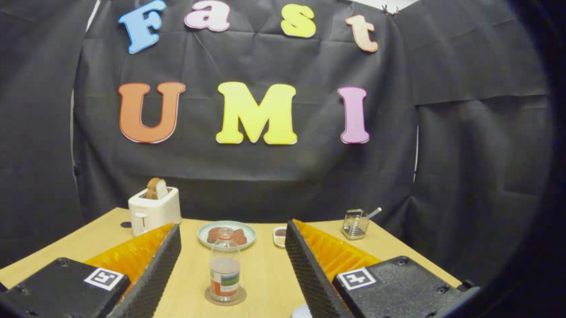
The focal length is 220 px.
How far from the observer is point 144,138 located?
79.3cm

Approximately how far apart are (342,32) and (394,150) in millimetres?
758

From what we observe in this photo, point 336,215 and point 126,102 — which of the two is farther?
point 336,215

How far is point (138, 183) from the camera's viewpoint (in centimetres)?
79.8

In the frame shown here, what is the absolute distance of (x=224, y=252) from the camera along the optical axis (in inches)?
13.28

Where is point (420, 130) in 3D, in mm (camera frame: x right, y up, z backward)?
(809, 159, -1080)

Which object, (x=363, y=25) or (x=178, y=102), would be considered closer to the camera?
(x=178, y=102)

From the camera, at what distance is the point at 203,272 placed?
0.446 m

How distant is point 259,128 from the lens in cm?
90.4

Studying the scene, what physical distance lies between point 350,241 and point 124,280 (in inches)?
30.25

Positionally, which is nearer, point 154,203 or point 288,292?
point 288,292

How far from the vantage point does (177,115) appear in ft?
2.699

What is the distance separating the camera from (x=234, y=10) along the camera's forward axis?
0.841 meters

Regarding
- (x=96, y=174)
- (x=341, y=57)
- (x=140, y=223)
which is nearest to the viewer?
(x=140, y=223)

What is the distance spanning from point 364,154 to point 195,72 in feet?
2.934

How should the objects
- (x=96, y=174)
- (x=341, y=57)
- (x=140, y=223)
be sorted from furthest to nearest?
(x=341, y=57), (x=96, y=174), (x=140, y=223)

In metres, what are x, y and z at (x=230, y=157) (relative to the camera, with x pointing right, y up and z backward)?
(-0.214, 0.005, -0.878)

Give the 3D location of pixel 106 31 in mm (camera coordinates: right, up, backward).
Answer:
(-875, 773, -669)

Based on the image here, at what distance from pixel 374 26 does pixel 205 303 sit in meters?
1.592

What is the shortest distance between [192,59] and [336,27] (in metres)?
0.788

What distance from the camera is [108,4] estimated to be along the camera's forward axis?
2.048 ft

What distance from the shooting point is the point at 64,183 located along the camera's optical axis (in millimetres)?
612

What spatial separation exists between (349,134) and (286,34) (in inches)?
24.70
